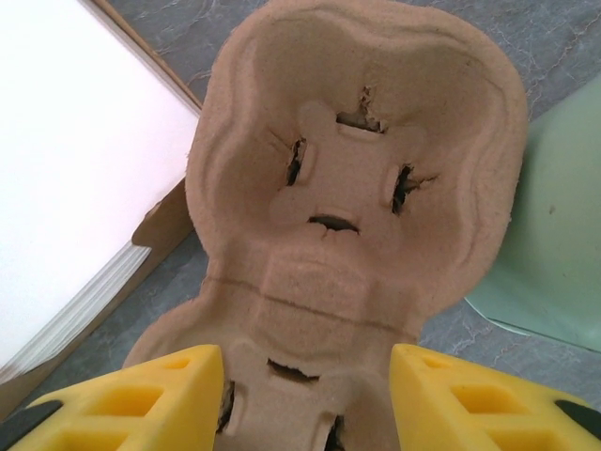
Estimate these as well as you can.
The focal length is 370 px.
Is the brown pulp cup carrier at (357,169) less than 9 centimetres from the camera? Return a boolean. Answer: false
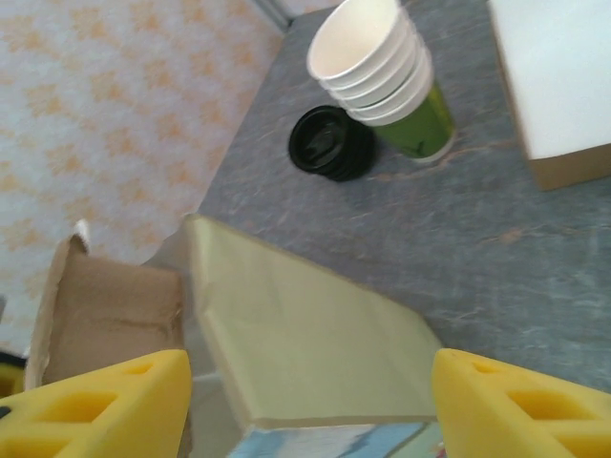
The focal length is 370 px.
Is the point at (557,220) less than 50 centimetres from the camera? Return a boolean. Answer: true
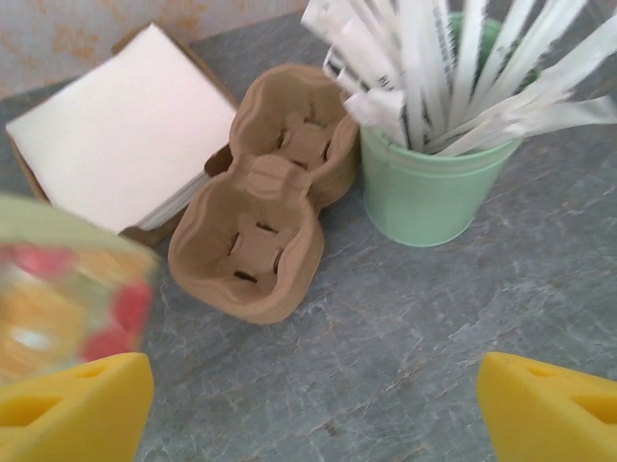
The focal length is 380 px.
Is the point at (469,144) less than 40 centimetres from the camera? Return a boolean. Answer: true
